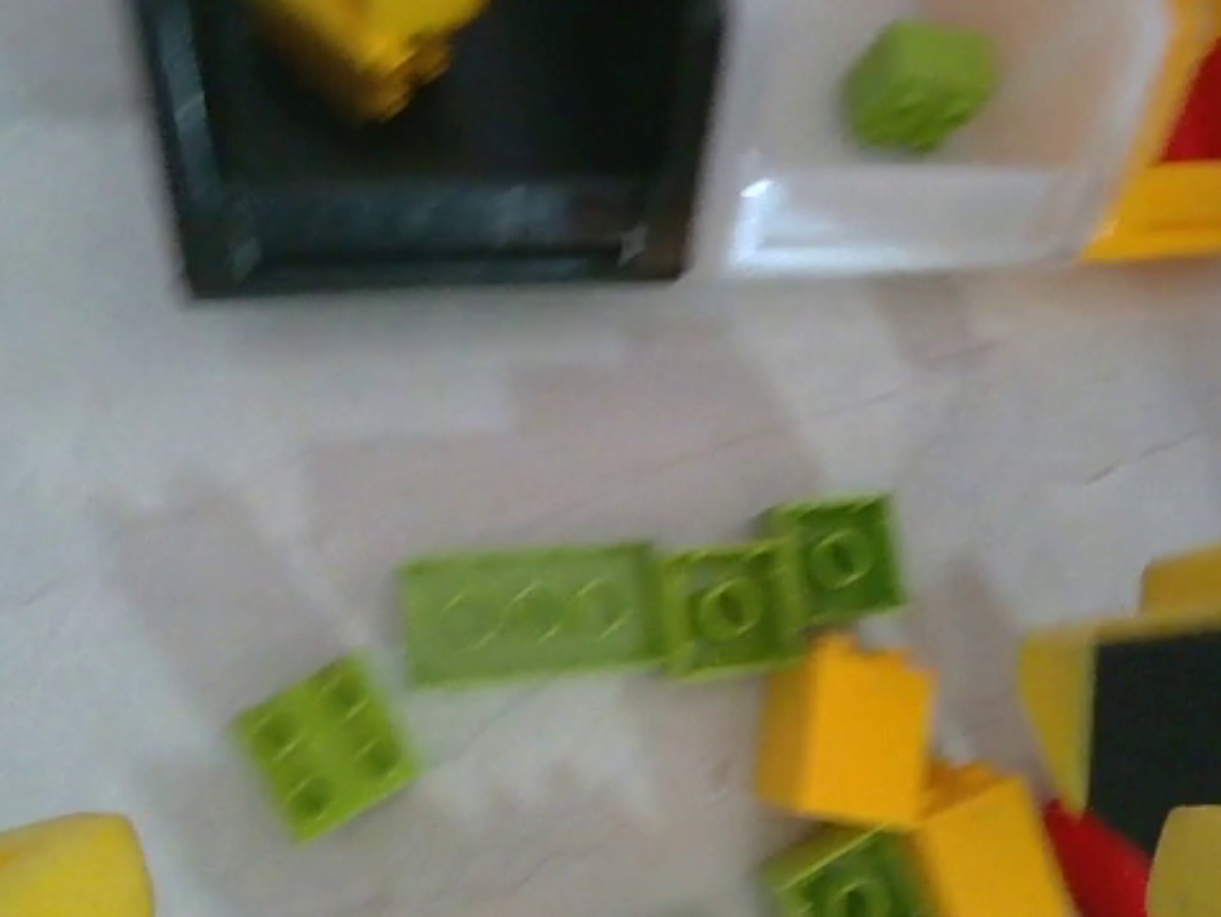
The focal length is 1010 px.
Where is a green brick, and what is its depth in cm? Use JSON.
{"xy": [915, 80], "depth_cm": 28.3}
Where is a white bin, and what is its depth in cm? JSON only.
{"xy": [910, 228], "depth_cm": 26.8}
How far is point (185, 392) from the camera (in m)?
0.244
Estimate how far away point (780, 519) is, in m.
0.259
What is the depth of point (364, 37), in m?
0.238
